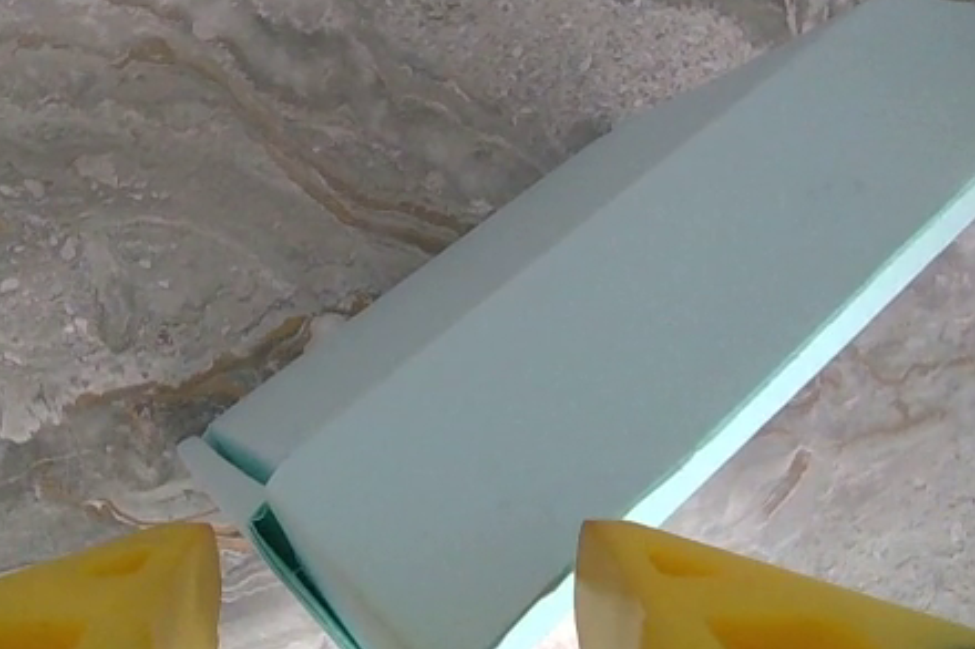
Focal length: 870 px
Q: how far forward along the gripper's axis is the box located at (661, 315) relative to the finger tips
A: 4.1 centimeters
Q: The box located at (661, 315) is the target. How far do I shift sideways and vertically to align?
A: 3.9 centimeters to the right and 0.8 centimeters up
